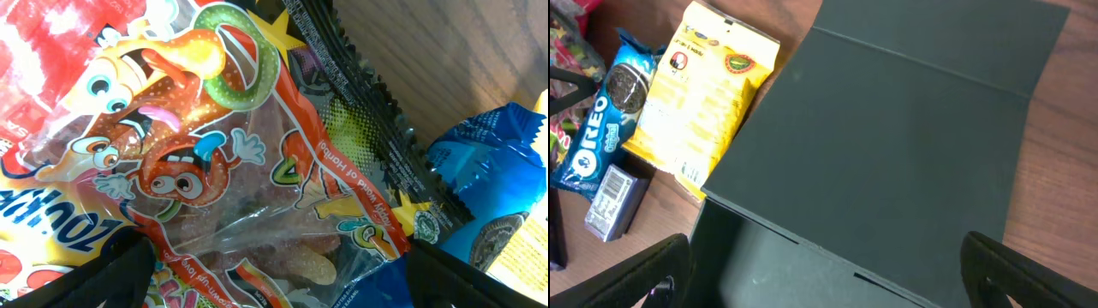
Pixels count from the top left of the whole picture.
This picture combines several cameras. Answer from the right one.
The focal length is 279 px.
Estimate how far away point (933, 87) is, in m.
0.230
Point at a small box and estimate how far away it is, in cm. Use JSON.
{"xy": [614, 201], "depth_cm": 28.9}
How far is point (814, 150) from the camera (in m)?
0.207
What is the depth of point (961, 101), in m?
0.225
